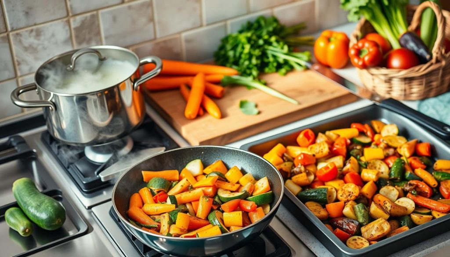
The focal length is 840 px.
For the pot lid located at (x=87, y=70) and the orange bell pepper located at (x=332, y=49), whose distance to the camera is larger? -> My answer is the orange bell pepper.
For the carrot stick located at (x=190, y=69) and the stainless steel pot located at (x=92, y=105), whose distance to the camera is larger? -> My answer is the carrot stick.
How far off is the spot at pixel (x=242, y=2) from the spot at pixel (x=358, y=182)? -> The distance is about 67.7 cm.
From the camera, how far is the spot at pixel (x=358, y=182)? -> 171.4 cm.
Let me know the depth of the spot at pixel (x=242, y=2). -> Close to 218.1 cm.
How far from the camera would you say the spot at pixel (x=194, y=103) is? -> Around 195.8 cm.
